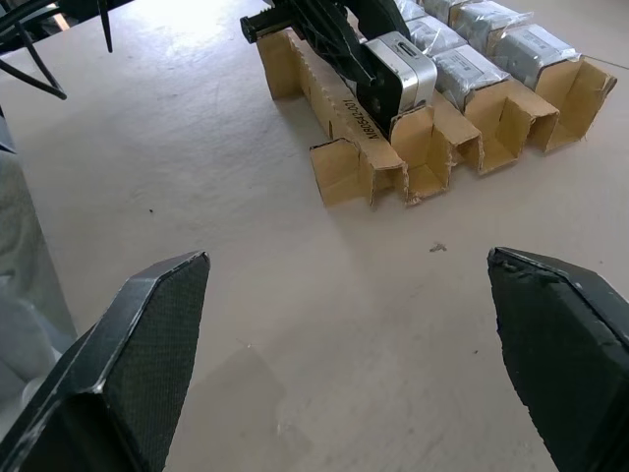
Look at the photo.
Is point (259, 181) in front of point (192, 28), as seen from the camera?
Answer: yes
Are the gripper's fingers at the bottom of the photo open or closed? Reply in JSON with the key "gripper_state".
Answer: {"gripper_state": "open"}
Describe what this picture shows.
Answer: Two black gripper fingers are in the foreground over a plain pale surface, with wrapped silver items in a holder and another black gripper-like device near the top.
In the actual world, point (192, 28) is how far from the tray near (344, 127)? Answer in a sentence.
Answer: The distance of point (192, 28) from the tray near (344, 127) is about 31.1 cm.
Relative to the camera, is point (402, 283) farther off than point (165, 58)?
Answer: no
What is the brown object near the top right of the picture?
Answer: It is a cardboard divider tray with several slots.
